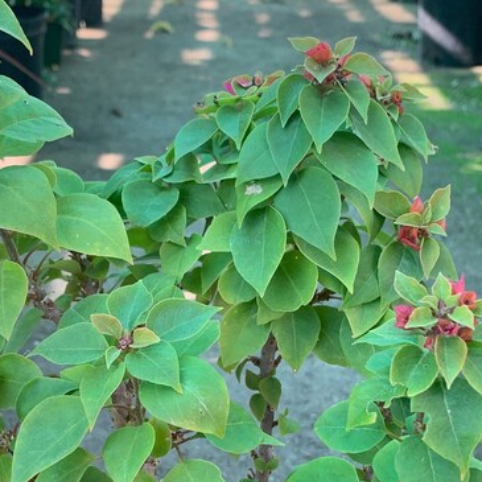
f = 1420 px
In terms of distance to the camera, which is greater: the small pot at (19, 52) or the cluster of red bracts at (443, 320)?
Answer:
The small pot
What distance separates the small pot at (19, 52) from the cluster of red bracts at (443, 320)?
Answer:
272.3cm
